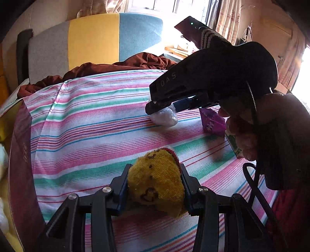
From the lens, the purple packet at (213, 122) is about 6.6 inches away.
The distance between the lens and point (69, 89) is 9.7 inches.
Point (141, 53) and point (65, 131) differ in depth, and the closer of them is point (65, 131).
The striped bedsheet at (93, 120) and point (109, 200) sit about 5.7 inches from each other.
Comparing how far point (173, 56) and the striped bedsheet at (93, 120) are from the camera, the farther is point (173, 56).
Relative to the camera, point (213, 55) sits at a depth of 2.6 inches.
